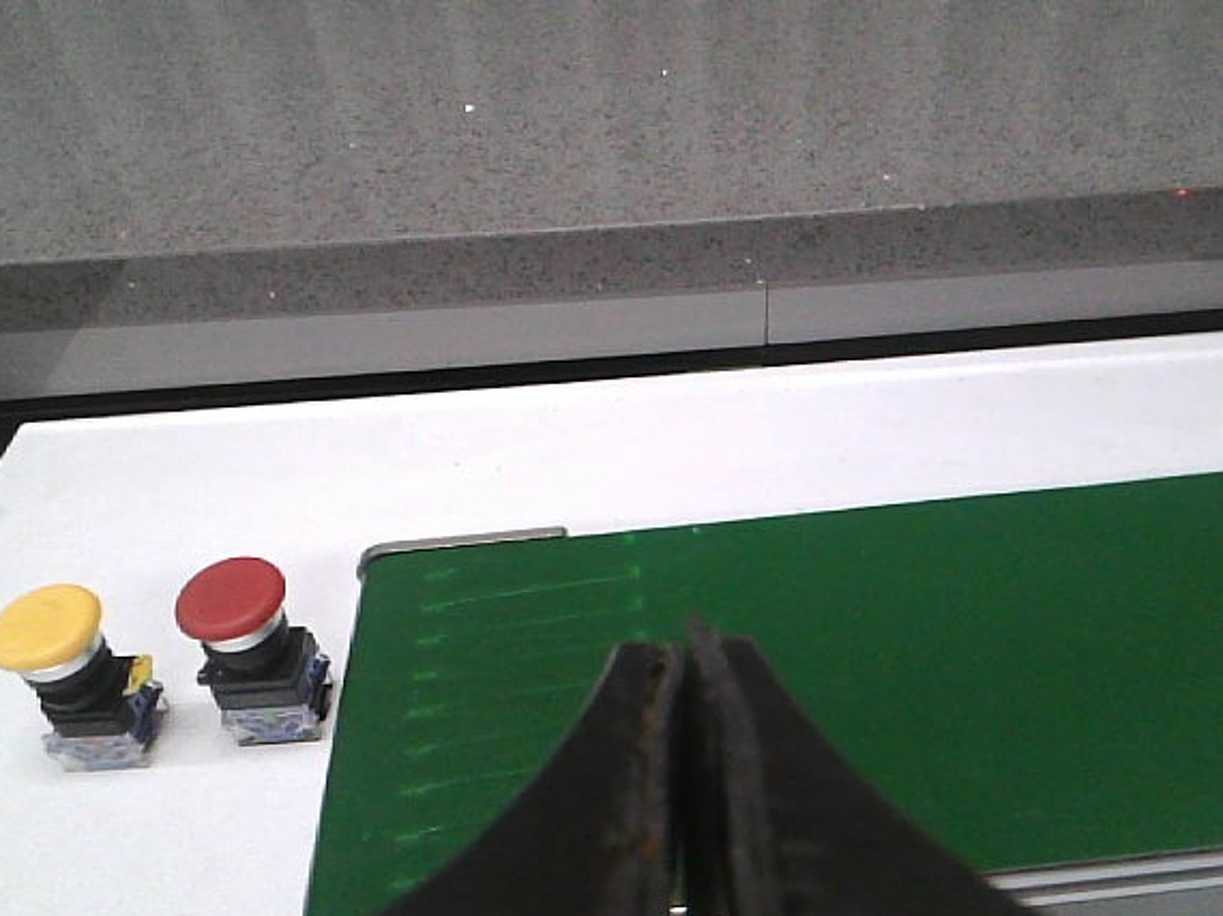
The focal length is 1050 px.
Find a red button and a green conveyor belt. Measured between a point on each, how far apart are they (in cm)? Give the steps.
Red button: pixel (230, 599), depth ≈ 38.5 cm
Green conveyor belt: pixel (1084, 674), depth ≈ 34.9 cm
Offset across the image ≈ 29.8 cm
Depth offset = 38.5 - 34.9 = 3.6 cm
Straight-line distance = √(offset across the image² + depth offset²) = √(29.8² + 3.6²) = 30.0 cm
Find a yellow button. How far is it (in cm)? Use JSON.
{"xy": [48, 627], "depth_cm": 38.0}
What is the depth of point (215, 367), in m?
0.583
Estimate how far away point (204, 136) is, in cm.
62.4
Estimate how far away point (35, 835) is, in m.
0.400
